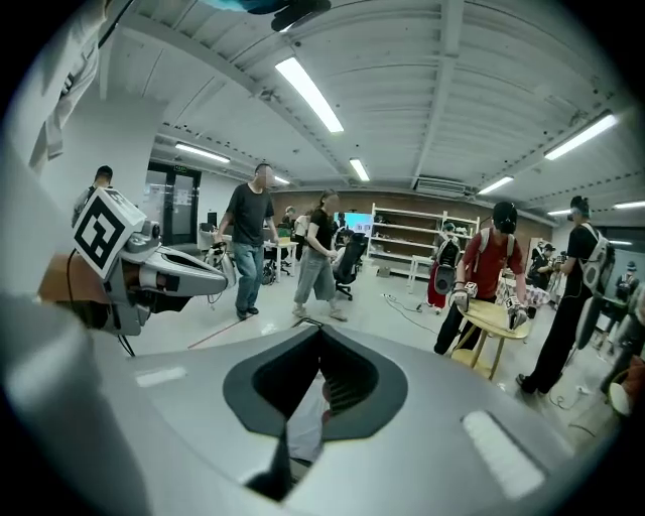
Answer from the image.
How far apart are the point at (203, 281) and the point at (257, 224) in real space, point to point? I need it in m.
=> 1.631
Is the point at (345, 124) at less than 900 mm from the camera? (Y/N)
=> N
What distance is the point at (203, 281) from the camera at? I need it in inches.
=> 5.4
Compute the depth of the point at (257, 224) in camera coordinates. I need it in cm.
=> 160.3
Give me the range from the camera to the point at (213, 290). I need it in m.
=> 0.151
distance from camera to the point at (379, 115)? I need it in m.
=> 1.764
